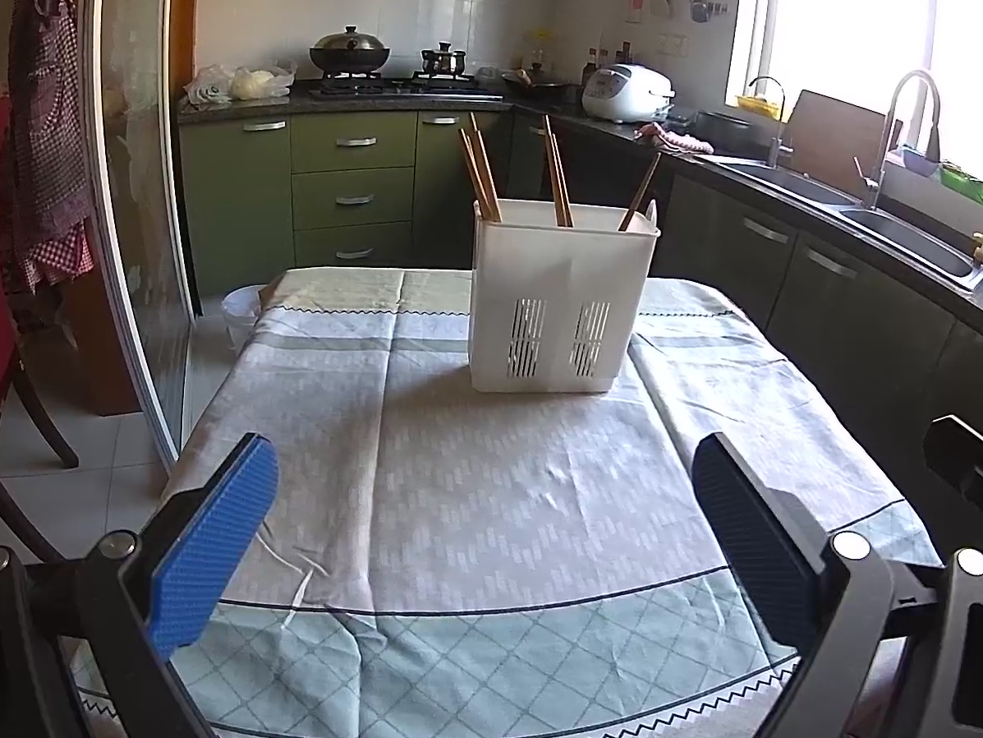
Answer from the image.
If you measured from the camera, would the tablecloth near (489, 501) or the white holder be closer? the tablecloth
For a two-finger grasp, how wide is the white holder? 13.7 centimetres
